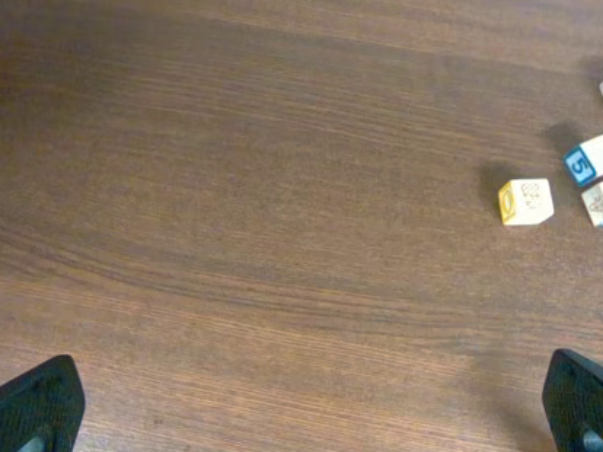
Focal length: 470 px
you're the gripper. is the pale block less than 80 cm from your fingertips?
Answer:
yes
